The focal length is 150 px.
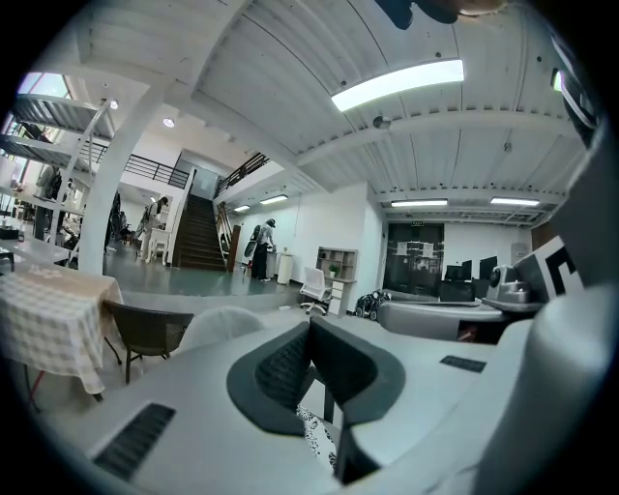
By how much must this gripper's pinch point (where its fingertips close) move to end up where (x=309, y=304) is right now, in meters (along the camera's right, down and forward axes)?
(0.013, 1.049, 2.548)

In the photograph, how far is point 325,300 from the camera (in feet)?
8.068

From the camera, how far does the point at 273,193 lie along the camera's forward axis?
4.334m

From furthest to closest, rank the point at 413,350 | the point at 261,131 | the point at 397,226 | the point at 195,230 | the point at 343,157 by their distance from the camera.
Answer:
the point at 397,226 > the point at 195,230 > the point at 343,157 > the point at 261,131 > the point at 413,350

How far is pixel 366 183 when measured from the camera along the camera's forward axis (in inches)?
111.72

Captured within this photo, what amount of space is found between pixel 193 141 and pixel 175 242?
528.5 centimetres

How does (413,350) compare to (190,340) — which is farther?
(413,350)

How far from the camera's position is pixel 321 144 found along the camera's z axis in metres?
2.066

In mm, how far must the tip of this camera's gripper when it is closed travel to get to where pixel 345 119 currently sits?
2250

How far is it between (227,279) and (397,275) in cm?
480.4

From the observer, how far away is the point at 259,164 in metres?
3.608

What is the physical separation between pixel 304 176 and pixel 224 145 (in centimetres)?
589.4

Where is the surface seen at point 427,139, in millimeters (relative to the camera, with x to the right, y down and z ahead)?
(1660, -1489, 1420)

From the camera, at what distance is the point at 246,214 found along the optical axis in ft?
20.171

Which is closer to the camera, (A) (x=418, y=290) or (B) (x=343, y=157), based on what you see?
(B) (x=343, y=157)

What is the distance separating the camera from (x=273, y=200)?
154.57 inches

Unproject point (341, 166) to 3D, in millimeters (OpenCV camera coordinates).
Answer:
(634, -1529, 2566)

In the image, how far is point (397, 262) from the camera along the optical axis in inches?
170.97

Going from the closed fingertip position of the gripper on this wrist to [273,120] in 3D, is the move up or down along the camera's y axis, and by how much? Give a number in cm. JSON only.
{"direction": "up", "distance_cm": 183.6}

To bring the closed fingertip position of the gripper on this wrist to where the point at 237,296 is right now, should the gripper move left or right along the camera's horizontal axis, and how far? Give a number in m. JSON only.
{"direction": "left", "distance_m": 1.038}

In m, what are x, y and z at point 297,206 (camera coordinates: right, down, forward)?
(-0.328, -1.139, 4.075)

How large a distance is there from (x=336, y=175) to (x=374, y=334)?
9.955ft

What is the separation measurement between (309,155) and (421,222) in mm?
4109

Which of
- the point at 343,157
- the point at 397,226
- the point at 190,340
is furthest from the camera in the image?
the point at 397,226

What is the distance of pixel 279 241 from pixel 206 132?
6.189 meters

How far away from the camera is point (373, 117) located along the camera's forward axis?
4.510ft
